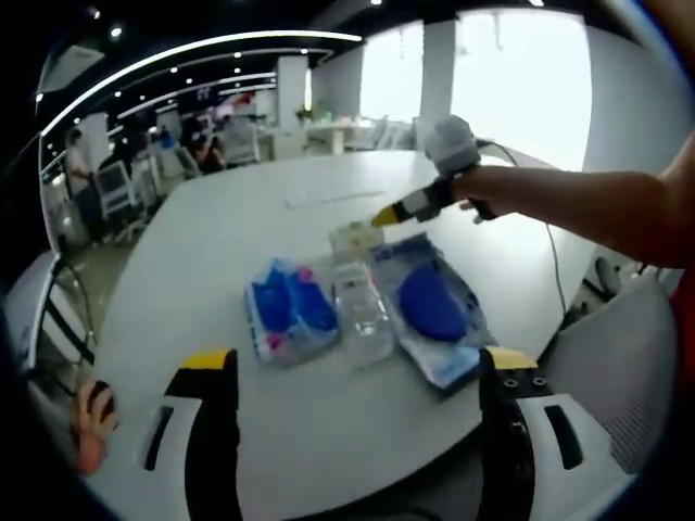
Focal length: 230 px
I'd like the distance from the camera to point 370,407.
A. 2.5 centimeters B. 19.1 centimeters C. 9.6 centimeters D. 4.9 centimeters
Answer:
B
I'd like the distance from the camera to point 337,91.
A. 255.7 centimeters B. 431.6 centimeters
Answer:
B
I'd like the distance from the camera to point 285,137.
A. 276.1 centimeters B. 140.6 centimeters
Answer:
A
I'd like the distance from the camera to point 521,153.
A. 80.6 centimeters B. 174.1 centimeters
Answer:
B
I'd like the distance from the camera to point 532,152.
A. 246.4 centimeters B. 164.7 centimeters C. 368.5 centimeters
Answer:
B
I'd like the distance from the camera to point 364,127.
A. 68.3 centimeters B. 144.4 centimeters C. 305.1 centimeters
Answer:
C
